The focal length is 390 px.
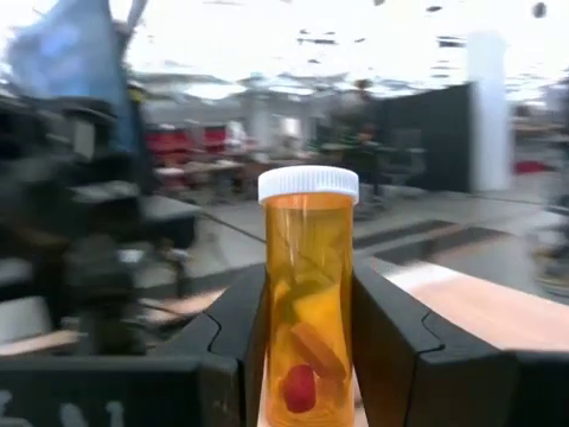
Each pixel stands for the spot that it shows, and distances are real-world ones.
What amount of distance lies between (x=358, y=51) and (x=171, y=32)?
2591mm

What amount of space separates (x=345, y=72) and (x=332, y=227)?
582.3cm

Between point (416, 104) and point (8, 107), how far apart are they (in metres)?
5.739

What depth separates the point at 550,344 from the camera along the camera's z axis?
281 mm

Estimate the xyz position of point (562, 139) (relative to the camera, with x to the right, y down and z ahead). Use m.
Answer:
(1.980, -0.528, 2.825)

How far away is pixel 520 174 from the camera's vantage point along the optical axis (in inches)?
223.50

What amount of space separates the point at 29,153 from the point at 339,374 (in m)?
0.297

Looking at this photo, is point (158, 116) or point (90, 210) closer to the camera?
point (90, 210)

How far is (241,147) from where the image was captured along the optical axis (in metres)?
5.590

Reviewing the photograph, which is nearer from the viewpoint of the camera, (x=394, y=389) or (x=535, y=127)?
(x=394, y=389)

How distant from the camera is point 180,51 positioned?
5162 mm

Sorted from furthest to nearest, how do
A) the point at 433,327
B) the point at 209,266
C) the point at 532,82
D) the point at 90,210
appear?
1. the point at 532,82
2. the point at 209,266
3. the point at 90,210
4. the point at 433,327

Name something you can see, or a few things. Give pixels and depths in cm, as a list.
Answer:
- white cap [307,184]: 9.7 cm
- orange white-capped bottle [306,295]: 9.3 cm

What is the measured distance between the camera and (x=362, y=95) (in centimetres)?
551.0

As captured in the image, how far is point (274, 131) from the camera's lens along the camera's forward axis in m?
5.639

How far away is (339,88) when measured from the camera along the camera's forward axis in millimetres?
5521

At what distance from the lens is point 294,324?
92 mm

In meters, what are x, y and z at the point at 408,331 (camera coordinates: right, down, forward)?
(0.022, 0.021, 0.068)
